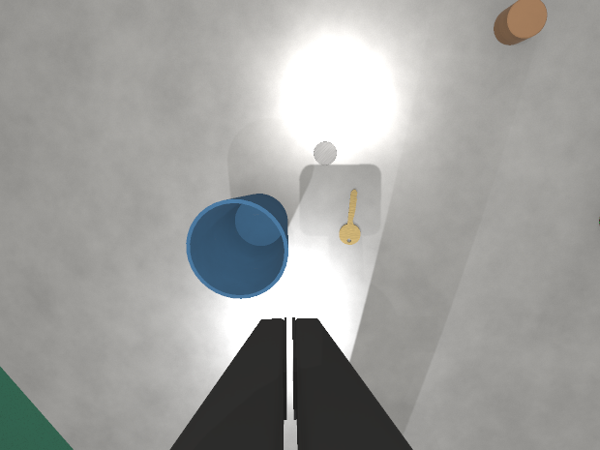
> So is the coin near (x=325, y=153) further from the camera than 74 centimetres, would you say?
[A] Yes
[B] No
B
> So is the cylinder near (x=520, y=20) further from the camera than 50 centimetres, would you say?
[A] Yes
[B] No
B
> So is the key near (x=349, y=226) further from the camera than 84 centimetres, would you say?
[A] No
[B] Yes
A
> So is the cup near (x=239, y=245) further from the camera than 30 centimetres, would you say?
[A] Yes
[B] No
A
